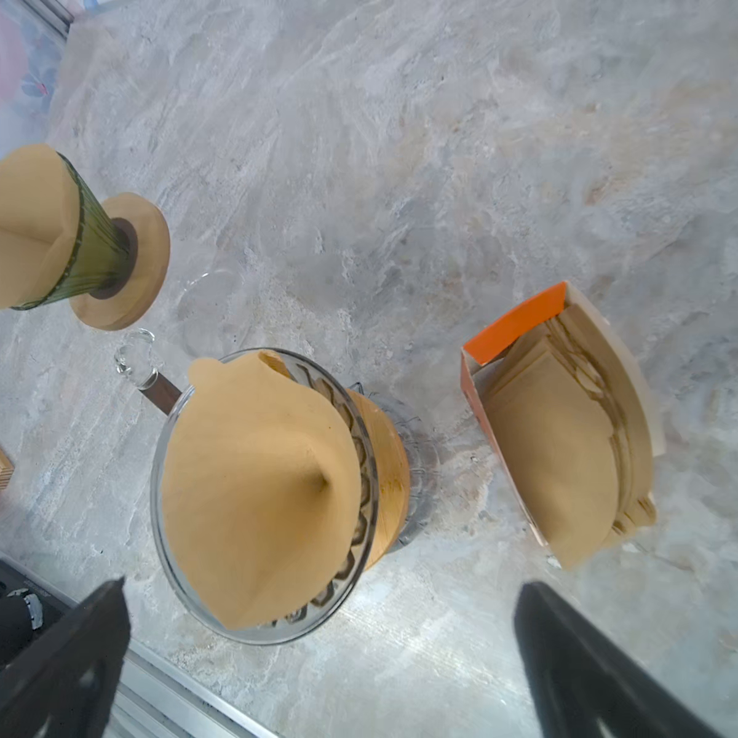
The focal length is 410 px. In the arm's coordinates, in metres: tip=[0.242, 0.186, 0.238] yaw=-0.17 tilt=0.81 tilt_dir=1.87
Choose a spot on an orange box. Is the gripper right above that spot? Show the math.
Orange box: pixel (484, 349)
Where the gripper would land: (457, 513)
Gap right in the picture ≈ 0.034 m
Gap up in the picture ≈ 0.080 m
Picture right, in the arm's axes = (cos(yaw), sin(yaw)) = (cos(-0.17), sin(-0.17)) = (0.986, -0.169)
Picture up, in the arm's axes = (-sin(yaw), cos(yaw)) = (0.169, 0.986)
Move = gap right × picture right + gap up × picture up = 0.034 × (0.986, -0.169) + 0.080 × (0.169, 0.986) = (0.047, 0.073) m
Goal = tip + move = (0.242, 0.186) + (0.047, 0.073) = (0.289, 0.259) m
Distance to move = √(0.047² + 0.073²) = 0.087 m
Lined up (within 0.02 m)? 0.087 ≥ 0.02, so no
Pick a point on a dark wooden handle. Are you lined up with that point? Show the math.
Dark wooden handle: pixel (160, 393)
Where the gripper would land: (457, 513)
Gap right in the picture ≈ -0.213 m
Gap up in the picture ≈ 0.087 m
Picture right, in the arm's axes = (cos(yaw), sin(yaw)) = (cos(-0.17), sin(-0.17)) = (0.986, -0.169)
Picture up, in the arm's axes = (-sin(yaw), cos(yaw)) = (0.169, 0.986)
Move = gap right × picture right + gap up × picture up = -0.213 × (0.986, -0.169) + 0.087 × (0.169, 0.986) = (-0.195, 0.122) m
Goal = tip + move = (0.242, 0.186) + (-0.195, 0.122) = (0.047, 0.308) m
Distance to move = √((-0.195)² + 0.122²) = 0.230 m
Lined up (within 0.02 m)? 0.230 ≥ 0.02, so no
